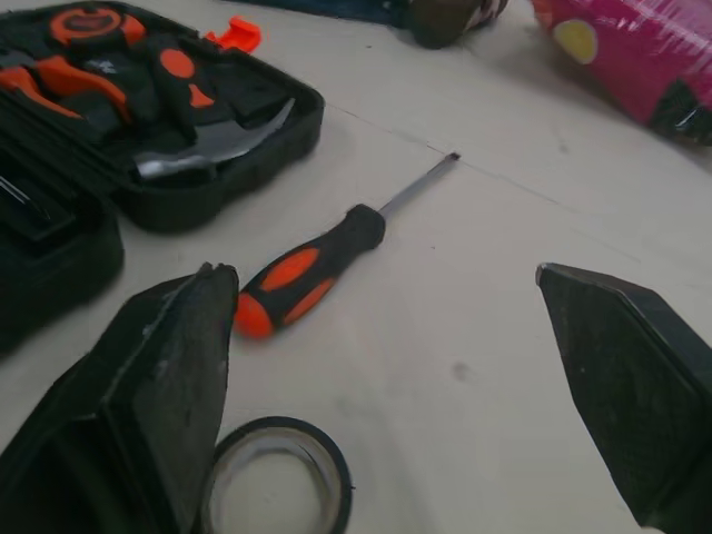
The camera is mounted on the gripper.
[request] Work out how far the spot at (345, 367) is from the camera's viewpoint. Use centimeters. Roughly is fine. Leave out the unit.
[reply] 19
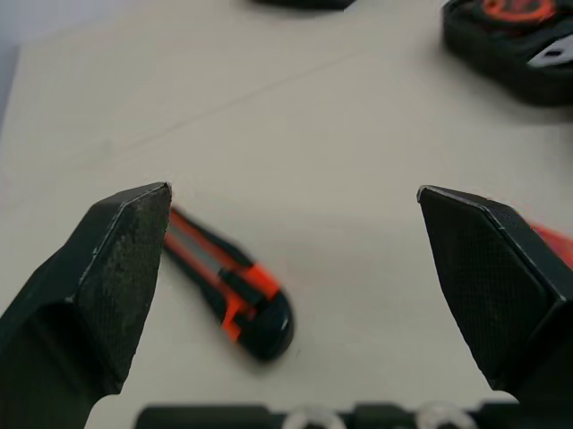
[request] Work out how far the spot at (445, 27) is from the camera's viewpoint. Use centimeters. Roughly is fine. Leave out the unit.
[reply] 35
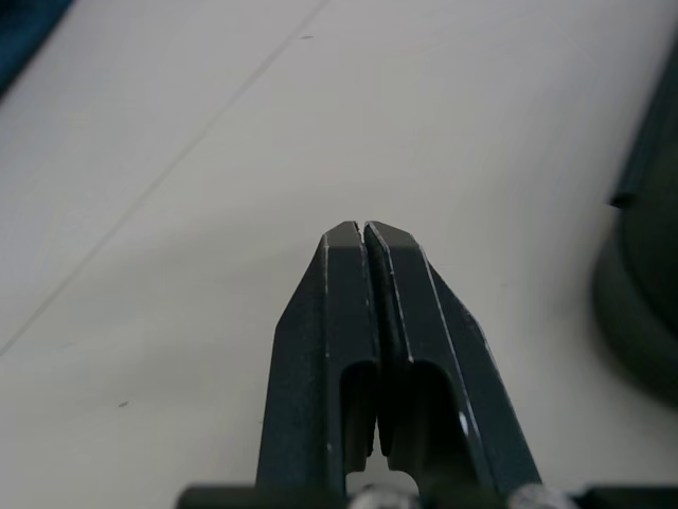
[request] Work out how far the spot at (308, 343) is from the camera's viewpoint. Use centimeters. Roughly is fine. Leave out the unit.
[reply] 6
